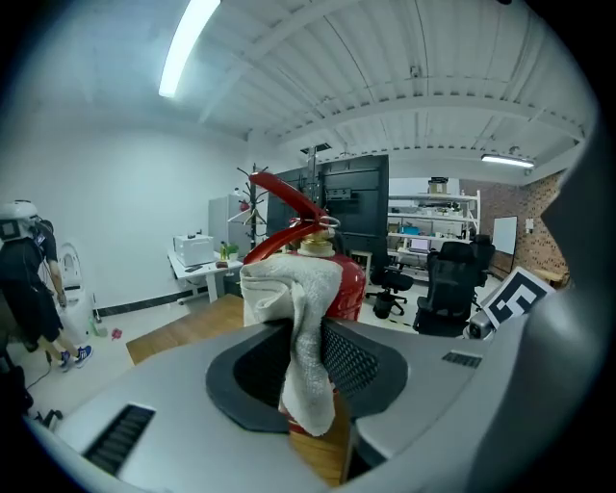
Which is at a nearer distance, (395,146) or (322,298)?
(322,298)

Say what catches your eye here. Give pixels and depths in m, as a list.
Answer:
- white cloth [294,318]: 0.093 m
- red fire extinguisher [348,281]: 0.137 m

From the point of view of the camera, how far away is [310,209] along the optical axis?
14.6cm

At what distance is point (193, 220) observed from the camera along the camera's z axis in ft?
6.080

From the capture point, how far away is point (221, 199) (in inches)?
69.11

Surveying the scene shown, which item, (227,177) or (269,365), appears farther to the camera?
(227,177)

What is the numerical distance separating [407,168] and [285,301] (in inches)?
159.25

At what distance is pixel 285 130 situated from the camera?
238.5 cm

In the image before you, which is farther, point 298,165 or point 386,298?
point 298,165

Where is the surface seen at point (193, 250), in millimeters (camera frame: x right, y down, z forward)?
(-998, 87, 1147)

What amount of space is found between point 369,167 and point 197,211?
2.266 meters

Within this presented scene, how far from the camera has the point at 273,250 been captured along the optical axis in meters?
0.120

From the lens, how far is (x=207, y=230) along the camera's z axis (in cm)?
203.6

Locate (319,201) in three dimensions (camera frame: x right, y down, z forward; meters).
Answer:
(0.114, -0.286, 1.021)

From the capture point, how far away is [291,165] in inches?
123.55

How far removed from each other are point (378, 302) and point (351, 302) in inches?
77.02

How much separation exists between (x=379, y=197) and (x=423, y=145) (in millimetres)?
2921

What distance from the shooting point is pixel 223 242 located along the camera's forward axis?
1.419 meters
